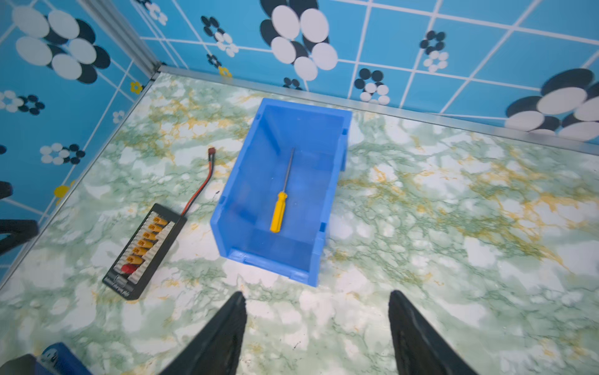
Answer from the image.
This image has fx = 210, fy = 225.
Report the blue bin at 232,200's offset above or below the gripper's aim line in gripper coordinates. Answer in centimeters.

6.5 centimeters down

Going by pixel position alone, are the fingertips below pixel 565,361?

no

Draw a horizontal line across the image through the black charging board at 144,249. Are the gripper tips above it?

no

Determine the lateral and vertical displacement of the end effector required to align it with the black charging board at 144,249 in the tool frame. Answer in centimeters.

28.8 centimeters left, 17.6 centimeters down

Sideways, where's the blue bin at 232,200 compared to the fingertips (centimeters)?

10.4 centimeters left

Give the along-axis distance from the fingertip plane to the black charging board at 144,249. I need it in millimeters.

223 millimeters

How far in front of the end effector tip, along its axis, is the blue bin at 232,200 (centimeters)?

19.8 centimeters

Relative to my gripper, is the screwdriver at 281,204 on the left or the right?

left

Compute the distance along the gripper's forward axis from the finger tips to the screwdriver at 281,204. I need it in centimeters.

26.1 centimeters

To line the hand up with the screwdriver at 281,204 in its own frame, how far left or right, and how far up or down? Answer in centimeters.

4.3 centimeters left, 11.0 centimeters down

